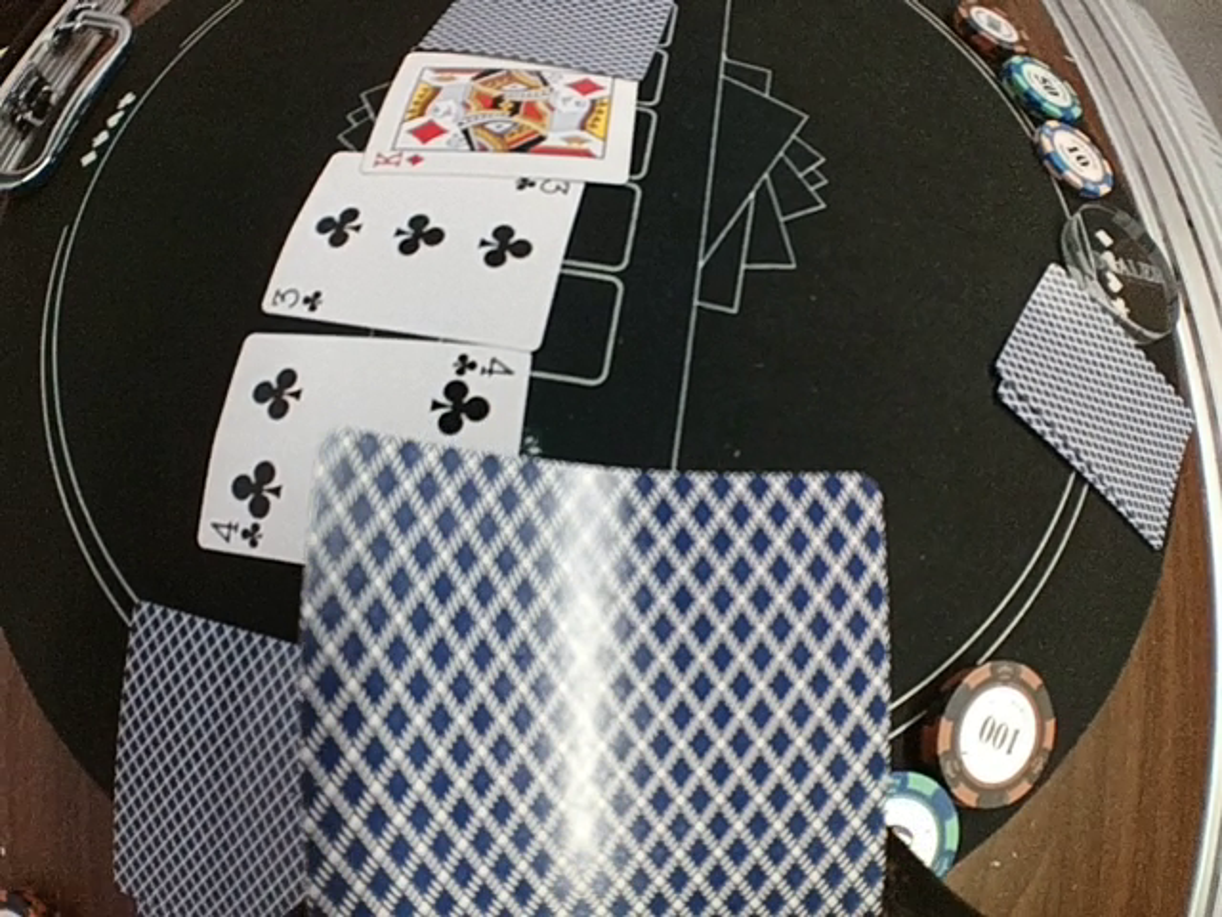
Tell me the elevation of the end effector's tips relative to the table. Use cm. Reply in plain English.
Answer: I'd estimate 4.9cm.
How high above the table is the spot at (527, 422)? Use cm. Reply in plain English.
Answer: Its height is 0.0cm.
